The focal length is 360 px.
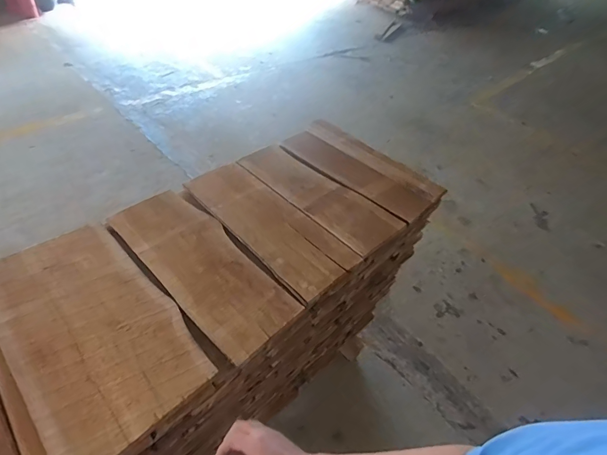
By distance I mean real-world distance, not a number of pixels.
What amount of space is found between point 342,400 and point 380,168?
3.162ft

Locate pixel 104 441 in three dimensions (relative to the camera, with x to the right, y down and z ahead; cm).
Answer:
(-32.0, 34.5, 55.8)

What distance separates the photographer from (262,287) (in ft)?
2.698

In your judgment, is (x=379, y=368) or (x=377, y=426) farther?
(x=379, y=368)

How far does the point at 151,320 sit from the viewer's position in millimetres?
717

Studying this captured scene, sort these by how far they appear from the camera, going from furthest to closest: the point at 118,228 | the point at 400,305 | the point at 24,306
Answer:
the point at 400,305 > the point at 118,228 > the point at 24,306

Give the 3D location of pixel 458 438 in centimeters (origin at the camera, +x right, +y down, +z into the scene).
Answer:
(64.5, 88.4, 157.4)

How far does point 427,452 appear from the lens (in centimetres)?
47.0

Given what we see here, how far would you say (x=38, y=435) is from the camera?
21.69 inches

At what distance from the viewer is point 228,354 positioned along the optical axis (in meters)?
0.703

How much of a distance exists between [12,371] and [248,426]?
17.12 inches

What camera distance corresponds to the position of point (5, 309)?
684mm

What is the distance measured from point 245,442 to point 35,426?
34.9 centimetres

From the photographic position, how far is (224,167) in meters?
1.166

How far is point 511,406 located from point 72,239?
6.232 ft

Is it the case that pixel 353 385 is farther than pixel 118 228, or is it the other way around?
pixel 353 385

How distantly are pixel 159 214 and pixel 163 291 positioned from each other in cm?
26.4

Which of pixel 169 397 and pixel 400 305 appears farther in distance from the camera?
pixel 400 305

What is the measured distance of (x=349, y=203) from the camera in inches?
42.74

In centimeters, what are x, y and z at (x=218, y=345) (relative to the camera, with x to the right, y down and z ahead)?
(-17.2, 23.7, 71.4)

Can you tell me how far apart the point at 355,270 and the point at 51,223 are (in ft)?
6.339

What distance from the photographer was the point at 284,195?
1.113 metres

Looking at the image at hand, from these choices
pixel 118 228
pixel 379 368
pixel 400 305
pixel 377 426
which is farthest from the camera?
pixel 400 305
